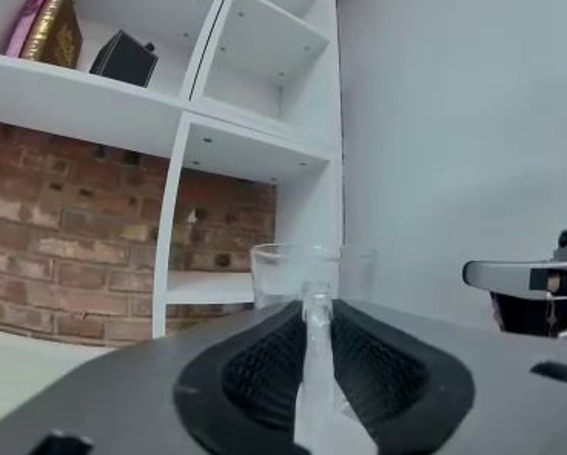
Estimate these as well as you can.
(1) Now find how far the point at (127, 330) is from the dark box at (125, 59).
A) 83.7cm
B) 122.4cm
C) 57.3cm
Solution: C
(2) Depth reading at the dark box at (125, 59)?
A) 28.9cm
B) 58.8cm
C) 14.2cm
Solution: A
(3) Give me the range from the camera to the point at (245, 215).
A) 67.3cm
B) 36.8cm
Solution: A
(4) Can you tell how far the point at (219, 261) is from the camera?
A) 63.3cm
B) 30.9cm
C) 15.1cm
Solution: A
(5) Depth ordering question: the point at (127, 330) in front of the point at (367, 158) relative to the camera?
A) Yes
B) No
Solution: A
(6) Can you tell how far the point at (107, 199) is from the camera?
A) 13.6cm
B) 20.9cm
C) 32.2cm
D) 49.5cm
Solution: D
